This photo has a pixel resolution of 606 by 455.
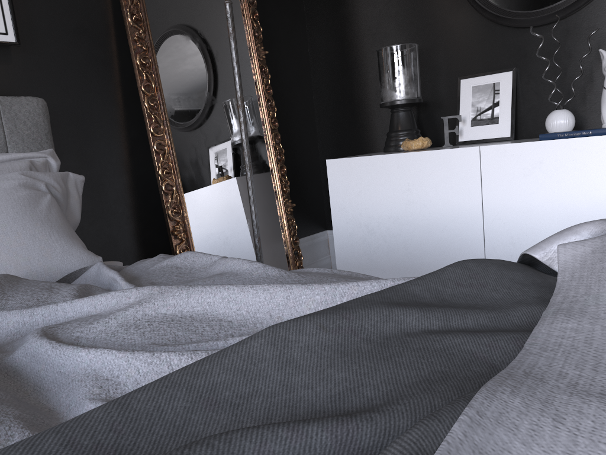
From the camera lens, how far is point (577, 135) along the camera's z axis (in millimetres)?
2292

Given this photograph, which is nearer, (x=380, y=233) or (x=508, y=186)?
(x=508, y=186)

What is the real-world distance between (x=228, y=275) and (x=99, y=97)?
1.75m

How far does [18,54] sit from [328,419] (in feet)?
7.83

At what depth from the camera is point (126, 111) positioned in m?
2.68

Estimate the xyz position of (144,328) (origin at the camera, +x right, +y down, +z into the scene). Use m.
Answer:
(-0.26, 0.15, 0.87)

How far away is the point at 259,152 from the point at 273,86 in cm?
57

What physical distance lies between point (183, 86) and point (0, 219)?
60.5 inches

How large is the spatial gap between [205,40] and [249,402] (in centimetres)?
279

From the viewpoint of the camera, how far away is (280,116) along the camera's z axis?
3.60 meters

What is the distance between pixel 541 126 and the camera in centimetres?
297

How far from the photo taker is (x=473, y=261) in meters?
0.96

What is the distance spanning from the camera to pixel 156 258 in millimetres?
1564

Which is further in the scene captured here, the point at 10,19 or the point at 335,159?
the point at 335,159

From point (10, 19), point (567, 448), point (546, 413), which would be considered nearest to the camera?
point (567, 448)

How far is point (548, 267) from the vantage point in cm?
113

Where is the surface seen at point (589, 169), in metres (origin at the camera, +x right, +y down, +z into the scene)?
(1.24, -0.30, 2.27)

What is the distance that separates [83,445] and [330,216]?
358 centimetres

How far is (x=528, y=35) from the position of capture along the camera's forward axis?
2914 mm

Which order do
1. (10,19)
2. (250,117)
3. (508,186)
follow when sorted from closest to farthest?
1. (10,19)
2. (508,186)
3. (250,117)

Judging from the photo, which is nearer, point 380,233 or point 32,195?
point 32,195

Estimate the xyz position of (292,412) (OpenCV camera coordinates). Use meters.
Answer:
(-0.01, 0.18, 0.54)

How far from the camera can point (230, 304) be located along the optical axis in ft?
3.10
